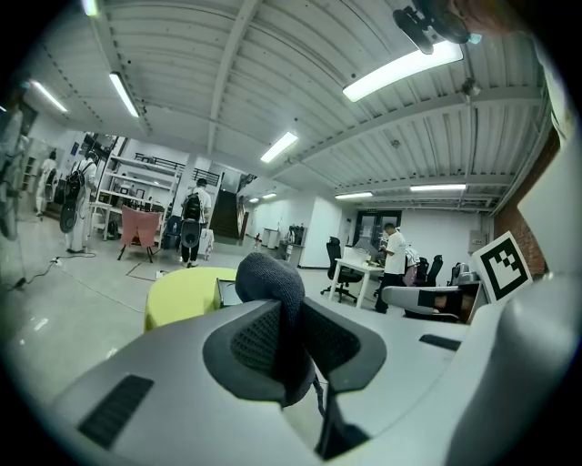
Question: the depth at the point at x=403, y=216? A rough figure will do.
Answer: 4.2 m.

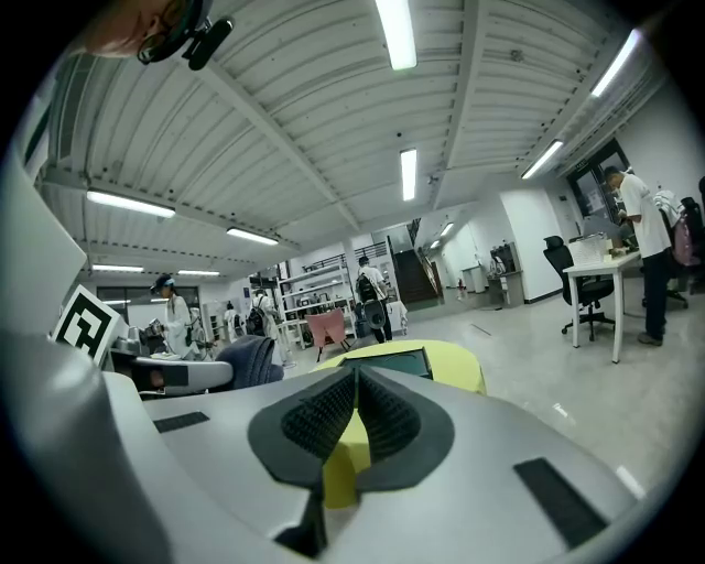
Question: the depth at the box at x=388, y=360? A rough figure will do.
Answer: 0.4 m.

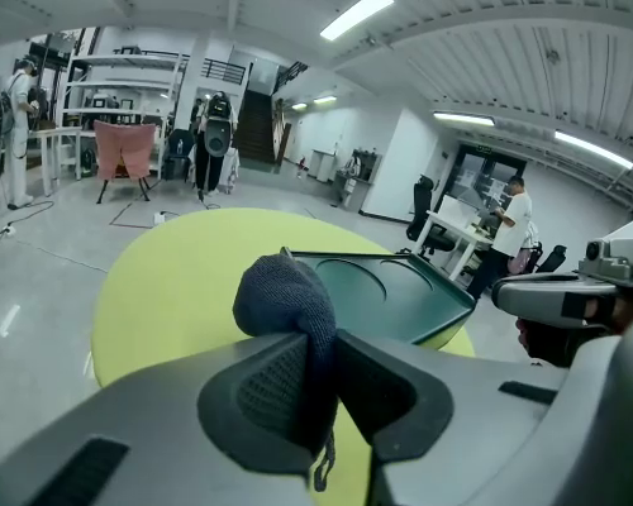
Question: the depth at the point at x=346, y=156? A rough figure will do.
Answer: 4.5 m.

